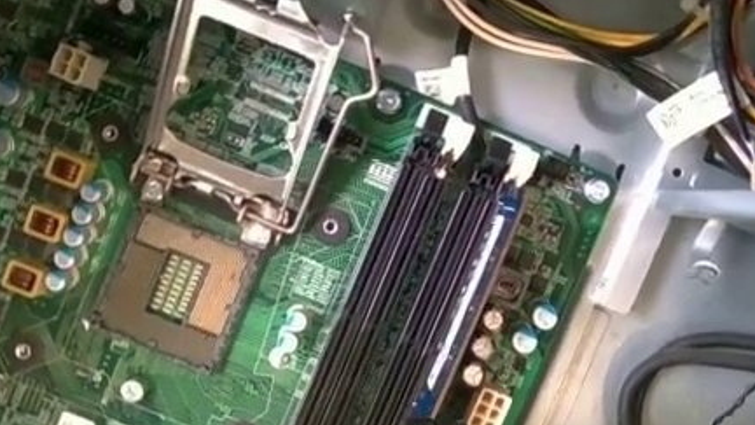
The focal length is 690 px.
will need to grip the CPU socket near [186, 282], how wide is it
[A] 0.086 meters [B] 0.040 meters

B

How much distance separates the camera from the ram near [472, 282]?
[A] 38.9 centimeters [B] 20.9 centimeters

B

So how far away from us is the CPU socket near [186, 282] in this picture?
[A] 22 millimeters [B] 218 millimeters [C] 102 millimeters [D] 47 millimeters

B

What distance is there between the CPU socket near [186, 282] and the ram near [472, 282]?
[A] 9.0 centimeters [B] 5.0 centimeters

A

